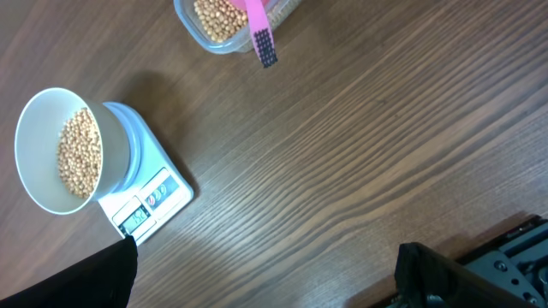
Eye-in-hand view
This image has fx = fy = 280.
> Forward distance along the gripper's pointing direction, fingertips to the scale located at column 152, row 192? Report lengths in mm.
The scale located at column 152, row 192: 280 mm.
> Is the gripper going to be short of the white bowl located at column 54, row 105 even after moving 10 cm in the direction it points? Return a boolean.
true
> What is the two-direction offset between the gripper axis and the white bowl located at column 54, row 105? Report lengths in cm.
Move 31.1 cm left and 2.9 cm down.
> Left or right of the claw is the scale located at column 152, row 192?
Confirmed: left.
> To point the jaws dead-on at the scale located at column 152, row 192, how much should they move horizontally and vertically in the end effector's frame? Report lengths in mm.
You'd move 179 mm left and 155 mm down.
